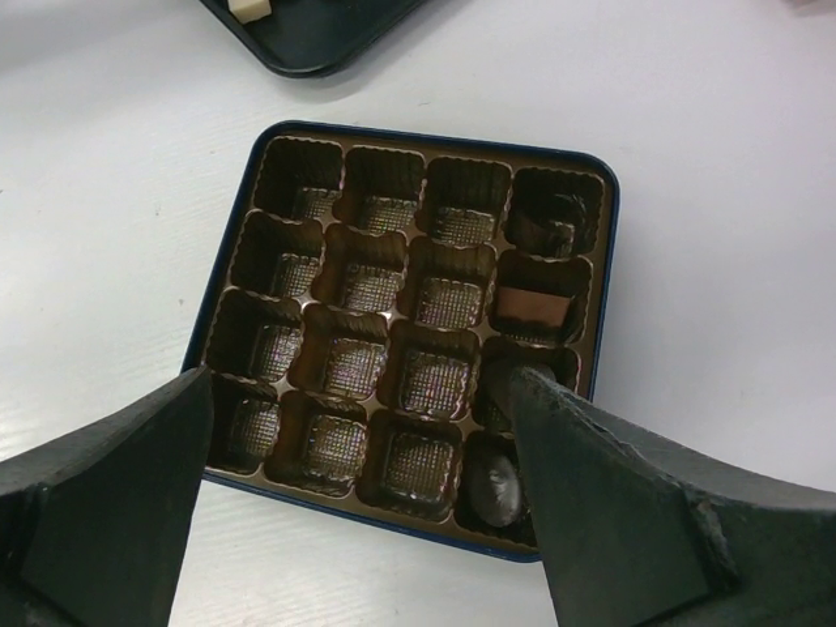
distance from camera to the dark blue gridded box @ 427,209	30.2 cm.
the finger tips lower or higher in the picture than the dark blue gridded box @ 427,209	Lower.
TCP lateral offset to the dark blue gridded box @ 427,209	Right: 3.5 cm.
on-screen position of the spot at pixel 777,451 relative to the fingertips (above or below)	Below.
